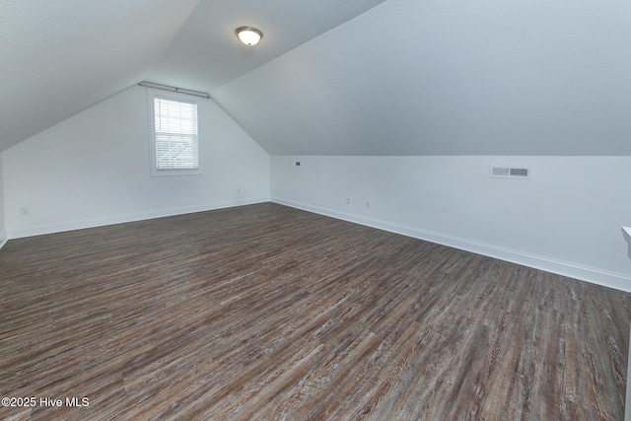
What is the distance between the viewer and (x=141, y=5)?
1.65 m

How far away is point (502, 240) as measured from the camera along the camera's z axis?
10.8ft

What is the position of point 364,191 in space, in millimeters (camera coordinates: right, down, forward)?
(856, -329, 4762)

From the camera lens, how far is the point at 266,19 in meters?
2.55

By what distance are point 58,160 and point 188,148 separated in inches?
76.5

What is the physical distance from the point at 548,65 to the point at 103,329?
12.6 feet

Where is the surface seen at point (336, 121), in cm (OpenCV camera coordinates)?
(32, -135, 413)

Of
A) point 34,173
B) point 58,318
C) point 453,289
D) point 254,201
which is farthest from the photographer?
point 254,201

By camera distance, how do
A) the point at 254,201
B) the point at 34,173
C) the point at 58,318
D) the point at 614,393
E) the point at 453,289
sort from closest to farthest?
the point at 614,393 → the point at 58,318 → the point at 453,289 → the point at 34,173 → the point at 254,201

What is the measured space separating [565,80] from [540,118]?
457mm

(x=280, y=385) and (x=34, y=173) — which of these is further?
(x=34, y=173)

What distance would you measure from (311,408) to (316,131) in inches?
161

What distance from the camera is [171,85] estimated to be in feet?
15.8

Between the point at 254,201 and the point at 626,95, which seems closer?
the point at 626,95

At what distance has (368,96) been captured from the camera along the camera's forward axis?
334 centimetres

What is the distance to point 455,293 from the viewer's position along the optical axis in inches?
95.7

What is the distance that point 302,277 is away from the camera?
8.79ft

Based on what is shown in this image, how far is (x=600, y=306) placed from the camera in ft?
7.45

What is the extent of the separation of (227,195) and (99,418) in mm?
5131

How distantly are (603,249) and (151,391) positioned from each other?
3925 mm

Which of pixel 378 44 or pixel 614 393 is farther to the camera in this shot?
pixel 378 44

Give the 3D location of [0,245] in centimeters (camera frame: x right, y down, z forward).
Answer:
(-389, 44, 335)

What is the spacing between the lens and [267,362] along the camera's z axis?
1.58 metres
